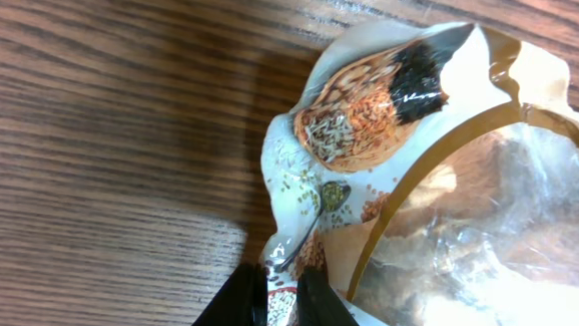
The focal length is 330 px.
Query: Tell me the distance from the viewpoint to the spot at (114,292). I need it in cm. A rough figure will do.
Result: 11
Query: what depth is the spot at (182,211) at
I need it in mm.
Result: 104
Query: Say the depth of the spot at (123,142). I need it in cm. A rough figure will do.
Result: 9
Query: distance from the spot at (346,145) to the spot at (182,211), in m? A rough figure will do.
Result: 0.06
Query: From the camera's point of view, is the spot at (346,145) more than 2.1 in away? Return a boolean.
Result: true
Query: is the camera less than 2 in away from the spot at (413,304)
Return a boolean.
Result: false
